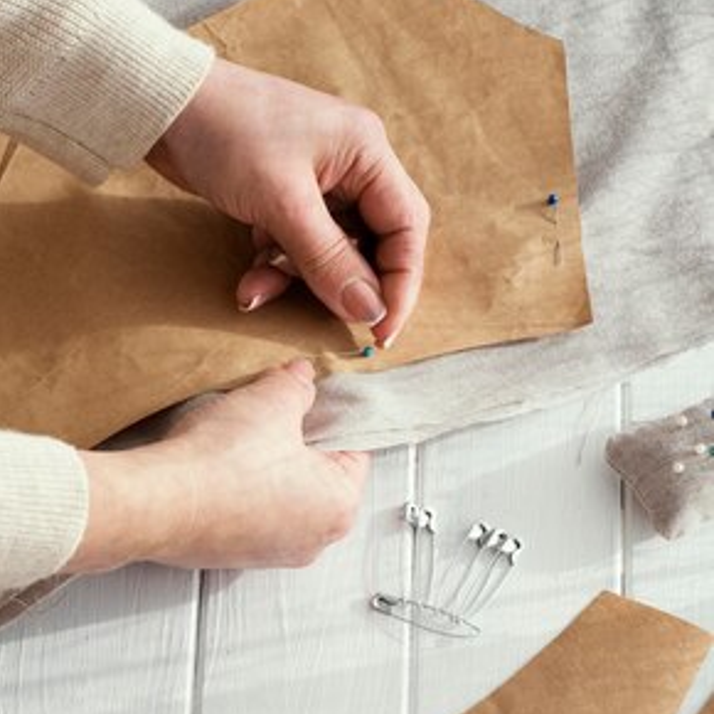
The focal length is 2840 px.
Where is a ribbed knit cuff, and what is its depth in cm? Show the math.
Position in the image: (119, 82)
Endpoints: (57, 161), (166, 20)
Size in pixels = sqrt((166 - 57)**2 + (161 - 20)**2) = 178 px
Actual size ~ 7.2 cm
Distance from the camera = focal length * actual size / size in pixels = 2840 * 7.2 / 178 = 114.9 cm
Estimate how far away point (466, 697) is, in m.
1.185
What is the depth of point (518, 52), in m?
1.257
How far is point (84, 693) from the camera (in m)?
1.189
